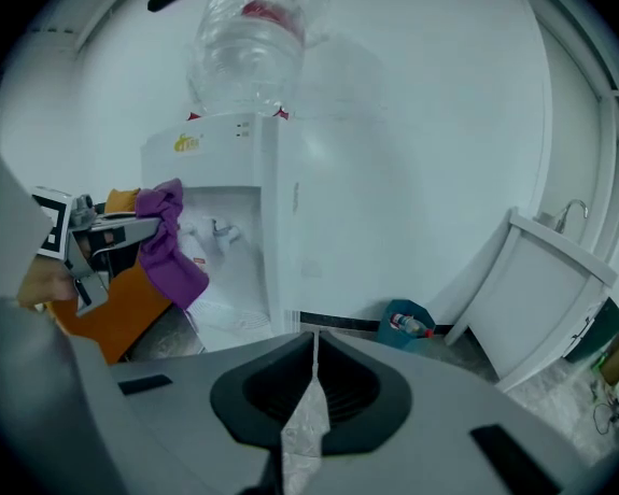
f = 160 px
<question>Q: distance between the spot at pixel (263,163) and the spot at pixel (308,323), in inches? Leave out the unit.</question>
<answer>34</answer>
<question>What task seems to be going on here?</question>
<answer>A purple cloth is being used to wipe down the water dispenser.</answer>
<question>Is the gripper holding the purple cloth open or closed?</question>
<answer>It is closed on the cloth.</answer>
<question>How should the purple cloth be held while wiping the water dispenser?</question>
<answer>Firmly, with gentle pressure</answer>
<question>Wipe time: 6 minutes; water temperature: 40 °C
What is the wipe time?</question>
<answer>6 minutes</answer>
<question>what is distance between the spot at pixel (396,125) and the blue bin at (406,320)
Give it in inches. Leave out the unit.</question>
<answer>30</answer>
